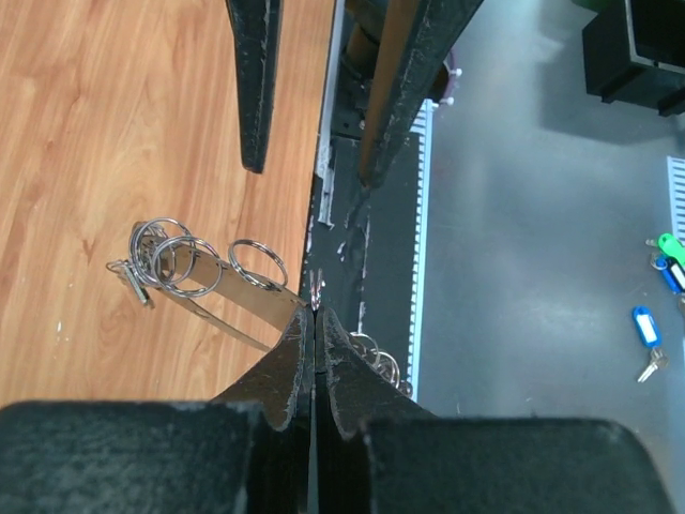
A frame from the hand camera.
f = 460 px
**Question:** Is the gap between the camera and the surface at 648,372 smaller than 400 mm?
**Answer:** no

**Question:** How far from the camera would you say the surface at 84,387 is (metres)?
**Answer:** 0.393 m

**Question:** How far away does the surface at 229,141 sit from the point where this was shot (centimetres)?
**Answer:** 48.2 cm

